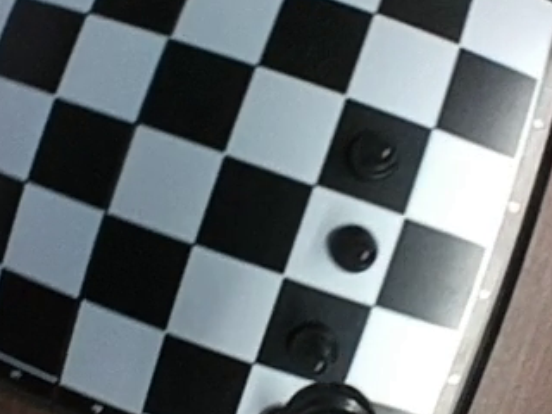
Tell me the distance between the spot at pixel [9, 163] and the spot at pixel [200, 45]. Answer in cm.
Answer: About 8.0 cm
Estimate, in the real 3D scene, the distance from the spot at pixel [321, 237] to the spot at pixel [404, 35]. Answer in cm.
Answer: About 7.5 cm
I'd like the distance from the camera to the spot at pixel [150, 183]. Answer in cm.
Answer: About 19.2 cm
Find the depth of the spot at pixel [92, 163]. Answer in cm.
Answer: About 19.2 cm
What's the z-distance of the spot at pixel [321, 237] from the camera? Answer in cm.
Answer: About 19.0 cm
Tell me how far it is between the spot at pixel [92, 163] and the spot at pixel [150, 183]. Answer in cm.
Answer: About 2.2 cm
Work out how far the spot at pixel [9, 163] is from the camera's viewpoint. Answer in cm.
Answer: About 19.3 cm
